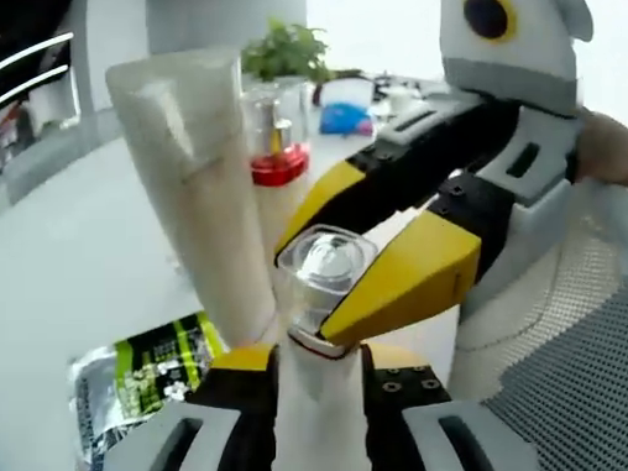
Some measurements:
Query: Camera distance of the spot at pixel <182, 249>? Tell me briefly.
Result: 9 centimeters or so.
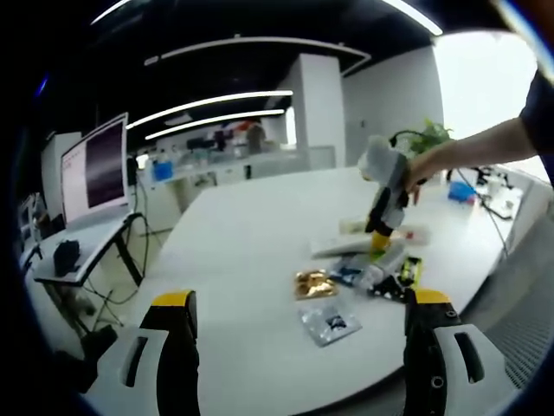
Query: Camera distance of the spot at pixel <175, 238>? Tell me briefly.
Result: 46 centimeters or so.
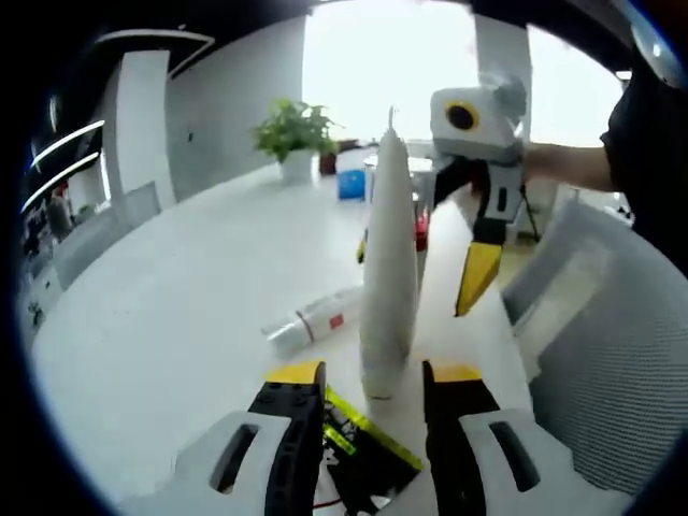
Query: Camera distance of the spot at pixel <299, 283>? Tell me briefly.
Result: 29 centimeters or so.
